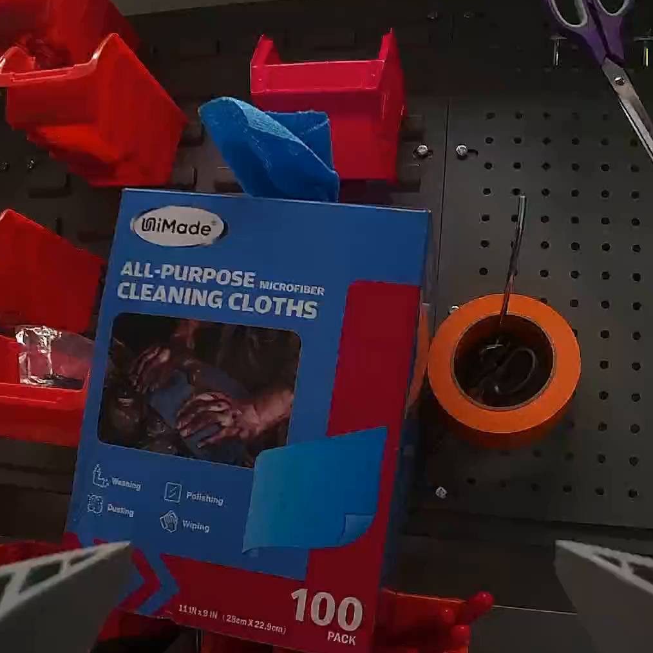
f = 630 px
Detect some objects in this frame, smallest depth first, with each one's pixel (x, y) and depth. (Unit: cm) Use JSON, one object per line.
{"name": "red storage bin", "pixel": [363, 101], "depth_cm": 44.8}
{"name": "orange tape roll", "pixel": [530, 324], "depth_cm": 47.5}

